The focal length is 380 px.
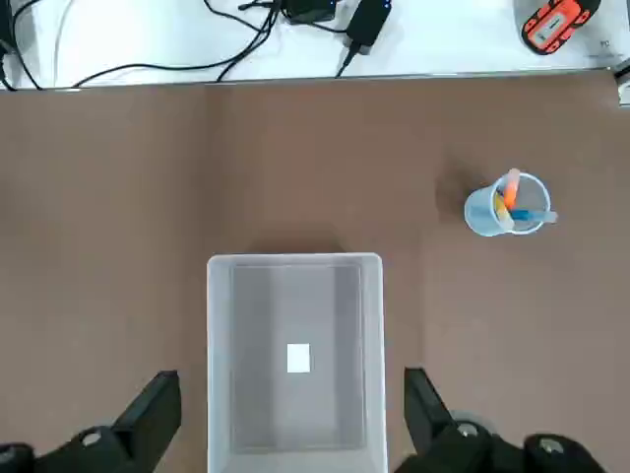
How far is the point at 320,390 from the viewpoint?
23.74 inches

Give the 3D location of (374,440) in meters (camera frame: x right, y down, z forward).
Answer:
(0.086, 0.298, 0.558)

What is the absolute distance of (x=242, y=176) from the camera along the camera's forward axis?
0.63m

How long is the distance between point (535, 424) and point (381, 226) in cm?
40.5

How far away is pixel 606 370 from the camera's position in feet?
2.04

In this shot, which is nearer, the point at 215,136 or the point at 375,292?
the point at 375,292

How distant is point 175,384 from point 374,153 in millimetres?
558

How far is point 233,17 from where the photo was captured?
2.138 feet

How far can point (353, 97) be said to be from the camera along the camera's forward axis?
2.117 ft

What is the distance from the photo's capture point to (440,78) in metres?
0.66

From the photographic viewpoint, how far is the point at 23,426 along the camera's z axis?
1.915 ft

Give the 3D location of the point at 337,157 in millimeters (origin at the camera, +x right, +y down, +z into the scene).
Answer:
(35, -135, 636)

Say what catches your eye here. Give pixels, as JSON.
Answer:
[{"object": "clear box", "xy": [296, 267]}]

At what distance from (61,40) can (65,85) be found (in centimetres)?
7.8

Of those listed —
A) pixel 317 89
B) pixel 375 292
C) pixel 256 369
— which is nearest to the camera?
pixel 375 292

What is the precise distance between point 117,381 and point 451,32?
2.647 ft

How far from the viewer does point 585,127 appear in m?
0.66

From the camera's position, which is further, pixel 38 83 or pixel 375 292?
pixel 38 83
